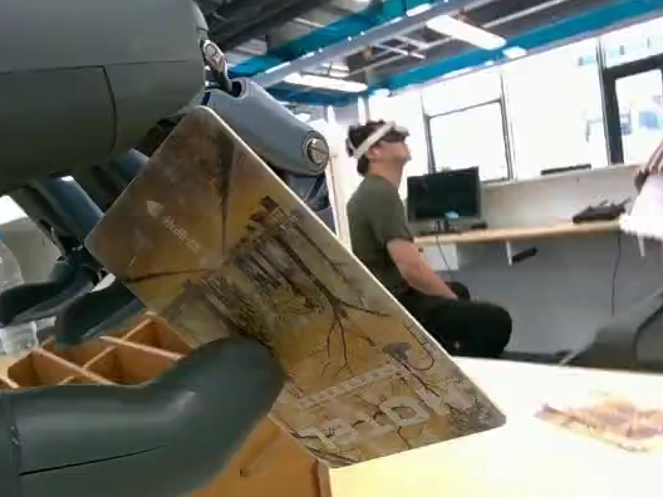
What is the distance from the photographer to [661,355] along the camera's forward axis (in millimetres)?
803

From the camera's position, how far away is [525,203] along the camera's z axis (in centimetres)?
273.7

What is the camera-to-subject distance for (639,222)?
0.771 meters

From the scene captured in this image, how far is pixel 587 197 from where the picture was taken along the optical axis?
2.577m

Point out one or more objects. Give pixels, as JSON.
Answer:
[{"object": "brown picture card", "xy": [286, 301]}]

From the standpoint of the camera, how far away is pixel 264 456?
0.225 metres

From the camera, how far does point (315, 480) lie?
9.62 inches

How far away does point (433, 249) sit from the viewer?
2.732 metres

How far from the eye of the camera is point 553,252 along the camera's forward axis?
2.511 meters
